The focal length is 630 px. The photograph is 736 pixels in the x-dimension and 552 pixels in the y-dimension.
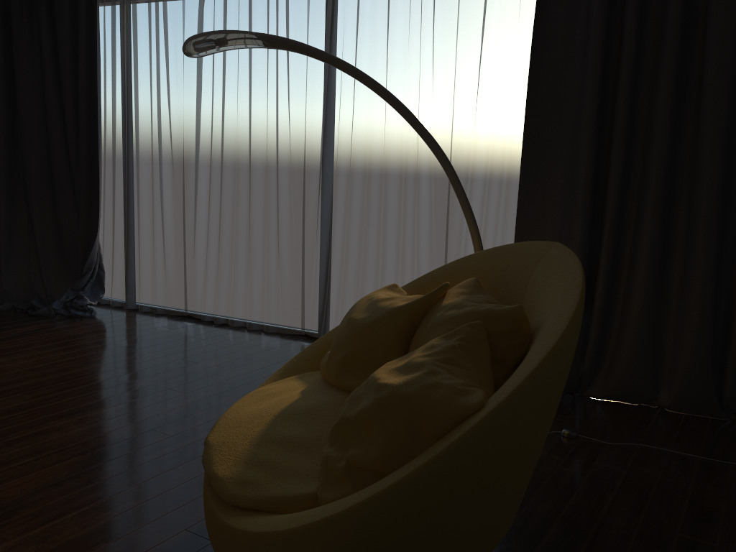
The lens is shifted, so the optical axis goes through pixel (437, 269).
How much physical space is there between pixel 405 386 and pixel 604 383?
7.49ft

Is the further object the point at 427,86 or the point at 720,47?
the point at 427,86

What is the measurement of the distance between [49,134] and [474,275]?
4.32 meters

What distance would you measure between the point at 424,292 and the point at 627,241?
4.46 feet

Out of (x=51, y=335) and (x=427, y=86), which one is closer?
(x=427, y=86)

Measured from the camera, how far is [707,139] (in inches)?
121

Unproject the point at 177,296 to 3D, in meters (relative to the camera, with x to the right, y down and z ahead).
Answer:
(-2.07, 0.21, 5.02)

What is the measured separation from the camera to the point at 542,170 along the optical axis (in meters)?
3.46

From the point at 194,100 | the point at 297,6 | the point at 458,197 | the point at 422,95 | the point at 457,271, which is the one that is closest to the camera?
the point at 457,271

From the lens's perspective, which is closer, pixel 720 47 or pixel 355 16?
pixel 720 47

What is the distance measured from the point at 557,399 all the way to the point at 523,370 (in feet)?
0.55

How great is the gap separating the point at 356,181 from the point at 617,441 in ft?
7.74

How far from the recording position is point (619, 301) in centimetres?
348

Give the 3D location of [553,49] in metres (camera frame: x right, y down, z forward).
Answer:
(0.62, -1.17, 3.37)

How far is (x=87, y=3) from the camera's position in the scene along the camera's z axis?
478cm

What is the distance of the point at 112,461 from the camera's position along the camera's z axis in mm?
2561

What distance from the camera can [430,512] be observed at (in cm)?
135

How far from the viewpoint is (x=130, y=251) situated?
515 centimetres

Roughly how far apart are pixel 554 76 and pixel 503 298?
165cm

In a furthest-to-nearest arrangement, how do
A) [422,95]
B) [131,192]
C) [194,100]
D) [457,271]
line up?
[131,192], [194,100], [422,95], [457,271]

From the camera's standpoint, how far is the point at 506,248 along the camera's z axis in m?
2.41

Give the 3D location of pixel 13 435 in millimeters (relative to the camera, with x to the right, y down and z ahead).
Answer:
(-1849, 721, 2755)

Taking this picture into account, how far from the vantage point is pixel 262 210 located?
4642 millimetres
